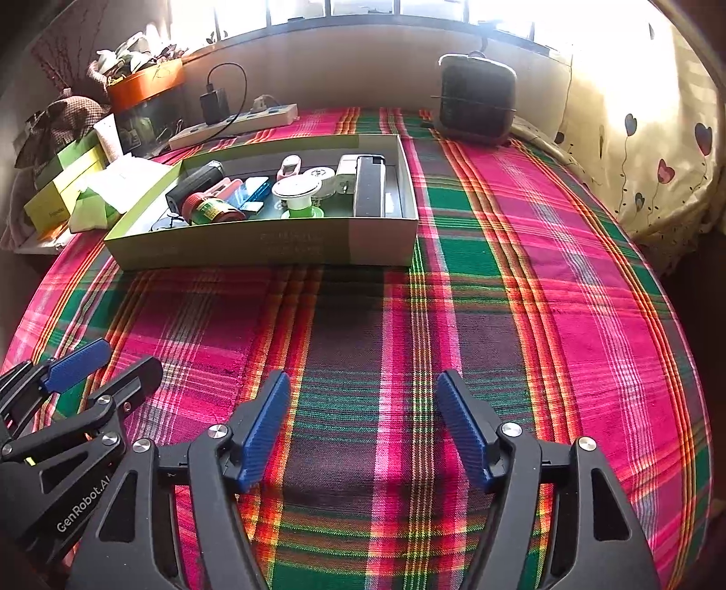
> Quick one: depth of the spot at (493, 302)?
153 mm
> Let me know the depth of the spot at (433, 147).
307 mm
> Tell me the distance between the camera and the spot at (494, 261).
174 mm
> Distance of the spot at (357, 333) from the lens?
143 mm
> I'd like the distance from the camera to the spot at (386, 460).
103 mm
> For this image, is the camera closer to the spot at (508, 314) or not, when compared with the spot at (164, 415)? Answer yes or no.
no
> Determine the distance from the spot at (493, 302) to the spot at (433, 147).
251 mm
